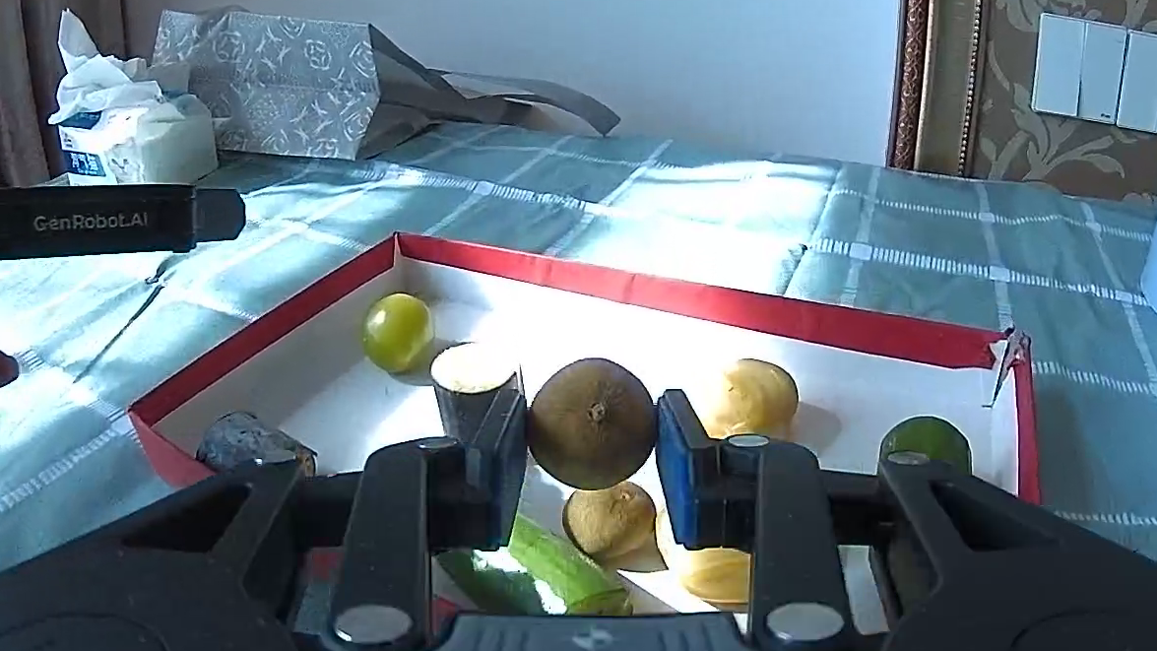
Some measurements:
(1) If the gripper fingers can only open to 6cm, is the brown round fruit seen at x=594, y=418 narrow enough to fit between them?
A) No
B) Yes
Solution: B)
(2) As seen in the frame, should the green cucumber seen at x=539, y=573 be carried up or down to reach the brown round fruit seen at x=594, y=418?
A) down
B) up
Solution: B)
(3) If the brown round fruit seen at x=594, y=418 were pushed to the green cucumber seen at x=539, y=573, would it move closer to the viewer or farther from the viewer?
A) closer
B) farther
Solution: B)
